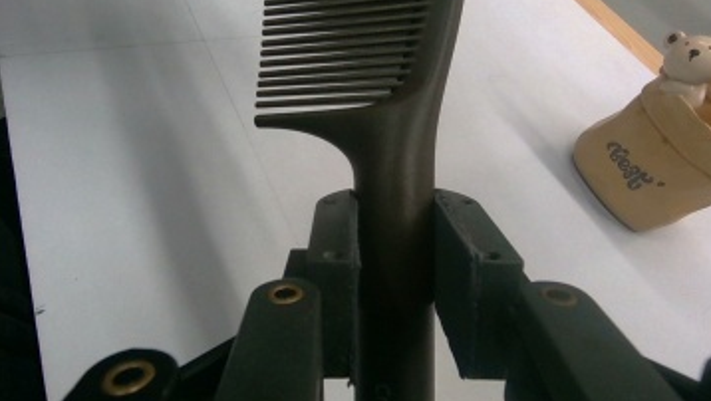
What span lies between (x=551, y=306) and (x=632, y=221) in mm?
248

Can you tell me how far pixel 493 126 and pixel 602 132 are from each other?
2.66 inches

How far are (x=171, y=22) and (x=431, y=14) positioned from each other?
0.240 metres

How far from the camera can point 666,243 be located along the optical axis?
28.1 centimetres

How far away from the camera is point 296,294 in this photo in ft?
0.234

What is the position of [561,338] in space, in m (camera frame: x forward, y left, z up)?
(0.060, -0.029, -0.019)

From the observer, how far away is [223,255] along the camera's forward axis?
0.198 meters

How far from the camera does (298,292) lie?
0.071 meters

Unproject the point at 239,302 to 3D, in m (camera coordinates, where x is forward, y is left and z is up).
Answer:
(0.188, 0.051, -0.045)

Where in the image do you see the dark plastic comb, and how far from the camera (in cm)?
(372, 78), 9.2 cm

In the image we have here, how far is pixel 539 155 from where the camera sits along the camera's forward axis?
0.975 feet

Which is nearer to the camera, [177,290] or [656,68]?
[177,290]

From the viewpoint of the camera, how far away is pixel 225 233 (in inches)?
8.06

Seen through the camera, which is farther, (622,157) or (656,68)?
(656,68)

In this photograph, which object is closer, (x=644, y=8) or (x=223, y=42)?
(x=223, y=42)

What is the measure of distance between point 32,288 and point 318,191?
132 mm

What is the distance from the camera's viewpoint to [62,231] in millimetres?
185

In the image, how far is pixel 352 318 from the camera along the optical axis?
7.4cm
